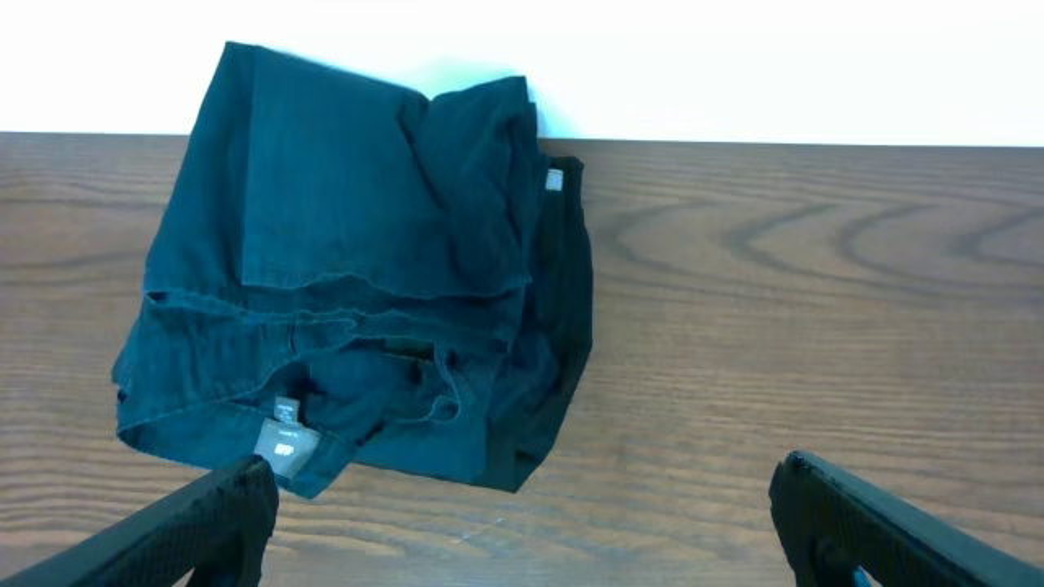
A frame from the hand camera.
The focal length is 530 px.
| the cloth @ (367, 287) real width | 0.297m |
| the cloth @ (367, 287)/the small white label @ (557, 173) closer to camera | the cloth |
